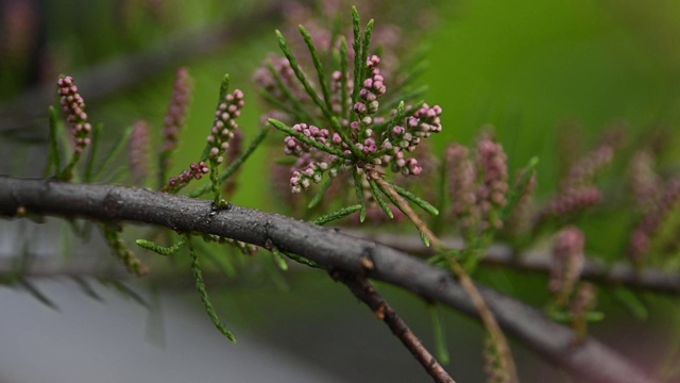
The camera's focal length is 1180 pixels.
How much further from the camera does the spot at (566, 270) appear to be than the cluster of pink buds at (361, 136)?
roughly 2.0 in

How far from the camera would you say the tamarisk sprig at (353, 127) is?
roughly 7.9 in

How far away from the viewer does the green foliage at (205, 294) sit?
roughly 7.5 in

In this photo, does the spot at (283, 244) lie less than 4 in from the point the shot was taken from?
no

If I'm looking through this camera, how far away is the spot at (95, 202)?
roughly 7.9 in

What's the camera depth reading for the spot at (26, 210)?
roughly 8.2 in

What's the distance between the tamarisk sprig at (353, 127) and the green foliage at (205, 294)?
roughly 1.5 in

